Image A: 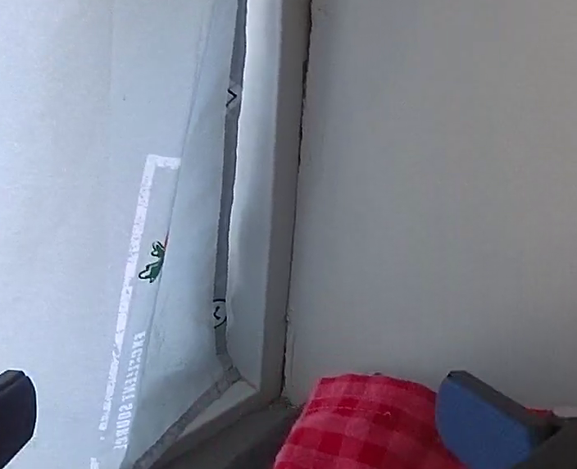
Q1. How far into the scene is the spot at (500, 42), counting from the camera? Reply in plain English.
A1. Looking through the camera, the spot at (500, 42) is about 12.0 inches away.

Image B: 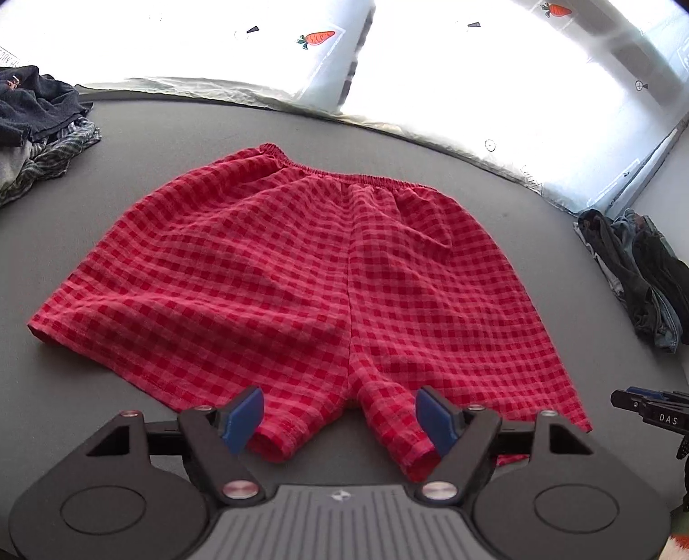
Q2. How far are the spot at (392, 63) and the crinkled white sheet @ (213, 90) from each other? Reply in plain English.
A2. A string stretched from the spot at (392, 63) to the crinkled white sheet @ (213, 90) would measure 14.1 inches.

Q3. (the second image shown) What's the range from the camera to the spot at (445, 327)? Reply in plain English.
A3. Seen from the camera, the spot at (445, 327) lies at a depth of 12.7 inches.

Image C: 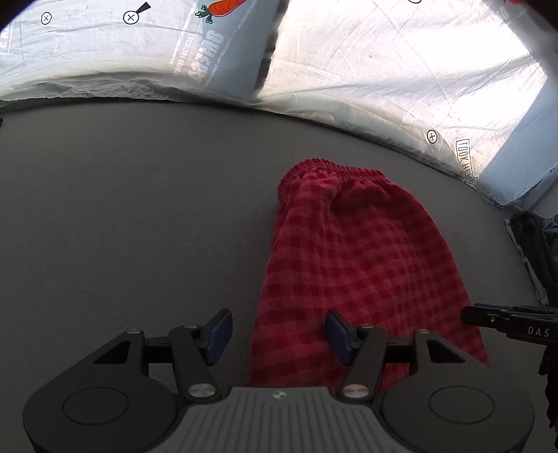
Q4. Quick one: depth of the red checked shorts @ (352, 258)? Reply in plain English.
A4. Measured from the camera, the red checked shorts @ (352, 258) is 7.7 inches away.

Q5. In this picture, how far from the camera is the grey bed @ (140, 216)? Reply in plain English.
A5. The grey bed @ (140, 216) is at a depth of 8.3 inches.

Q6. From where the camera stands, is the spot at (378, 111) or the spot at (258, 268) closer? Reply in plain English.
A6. Comparing the spot at (378, 111) and the spot at (258, 268), the smaller distance from the camera belongs to the spot at (258, 268).

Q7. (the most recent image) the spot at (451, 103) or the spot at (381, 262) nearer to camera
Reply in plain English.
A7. The nearer to the camera, of the spot at (451, 103) and the spot at (381, 262), is the spot at (381, 262).

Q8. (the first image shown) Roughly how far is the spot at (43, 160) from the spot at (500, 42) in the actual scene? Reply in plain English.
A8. The distance of the spot at (43, 160) from the spot at (500, 42) is about 9.4 inches.

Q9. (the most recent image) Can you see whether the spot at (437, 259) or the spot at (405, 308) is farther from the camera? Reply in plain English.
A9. Seen from the camera, of the spot at (437, 259) and the spot at (405, 308) the further one is the spot at (437, 259).

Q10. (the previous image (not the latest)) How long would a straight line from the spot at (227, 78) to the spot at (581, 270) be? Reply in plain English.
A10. The Euclidean distance from the spot at (227, 78) to the spot at (581, 270) measures 31.9 inches.

